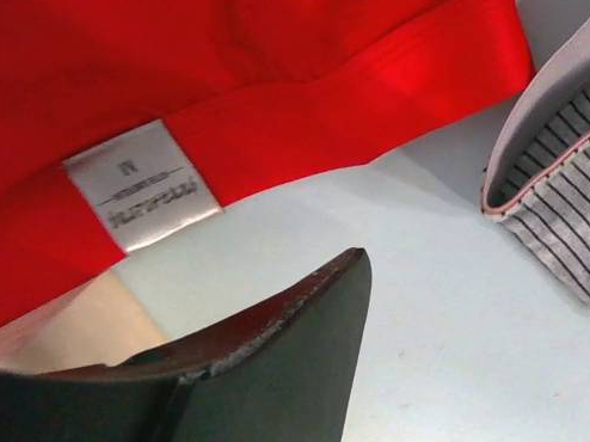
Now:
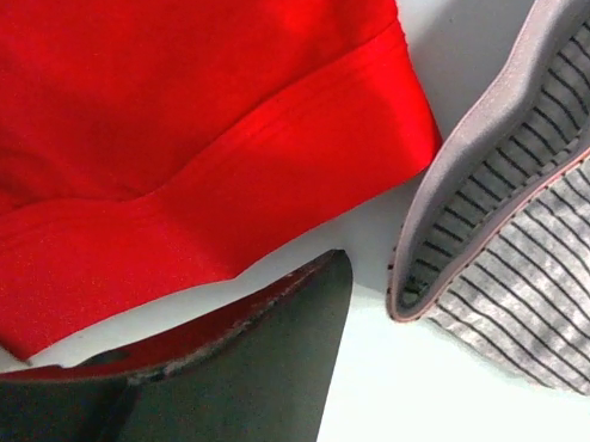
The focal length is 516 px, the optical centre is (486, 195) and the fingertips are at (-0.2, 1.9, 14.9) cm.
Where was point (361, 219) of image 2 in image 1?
[465, 133]
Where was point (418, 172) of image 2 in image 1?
[512, 96]
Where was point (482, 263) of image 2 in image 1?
[562, 192]
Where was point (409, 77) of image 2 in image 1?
[512, 19]
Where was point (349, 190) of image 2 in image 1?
[456, 101]
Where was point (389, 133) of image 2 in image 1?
[493, 60]
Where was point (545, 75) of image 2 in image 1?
out of view
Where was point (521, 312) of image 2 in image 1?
out of view
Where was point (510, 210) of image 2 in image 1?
[585, 145]
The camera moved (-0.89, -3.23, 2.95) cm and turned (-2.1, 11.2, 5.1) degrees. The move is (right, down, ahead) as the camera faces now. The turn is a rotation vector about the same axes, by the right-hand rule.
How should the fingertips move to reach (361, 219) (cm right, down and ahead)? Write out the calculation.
In image 1: (465, 133)
Lens distortion: small
Without the rotation = (465, 133) rotated by (2.1, -11.2, -5.1) degrees = (355, 118)
Disparity in y = 118 - 219 = -101 px
Pixels from centre = 118 - 195 = -77 px
Depth = (focal length × move down - pixels from centre × move ahead) / disparity = (516 × (-3.23) - (-77) × 2.95) / (-101) = (-1666.68 - (-227.15)) / (-101) = -1439.53 / (-101) = 14.3 cm
Right of the camera = (x - centre x) × depth / focal length = (361 - 486) × 14.3 / 516 = -3.5 cm
Down from the camera = (y - centre y) × depth / focal length = (219 - 195) × 14.3 / 516 = 0.7 cm
Offset = (right, down, depth) - fingertips = (-3.5, 0.7, 14.3) - (-0.2, 1.9, 14.9) = (-3.3, -1.2, -0.6) cm
Is that point where the fingertips would close? maybe
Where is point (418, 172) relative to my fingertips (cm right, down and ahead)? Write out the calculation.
In image 1: (512, 96)
Lens distortion: small
Without the rotation = (512, 96) rotated by (2.1, -11.2, -5.1) degrees = (401, 78)
Disparity in y = 78 - 172 = -94 px
Pixels from centre = 78 - 195 = -117 px
Depth = (focal length × move down - pixels from centre × move ahead) / disparity = (516 × (-3.23) - (-117) × 2.95) / (-94) = (-1666.68 - (-345.15)) / (-94) = -1321.53 / (-94) = 14.1 cm
Right of the camera = (x - centre x) × depth / focal length = (418 - 486) × 14.1 / 516 = -1.9 cm
Down from the camera = (y - centre y) × depth / focal length = (172 - 195) × 14.1 / 516 = -0.6 cm
Offset = (right, down, depth) - fingertips = (-1.9, -0.6, 14.1) - (-0.2, 1.9, 14.9) = (-1.7, -2.5, -0.8) cm
Is that point where the fingertips would close? no
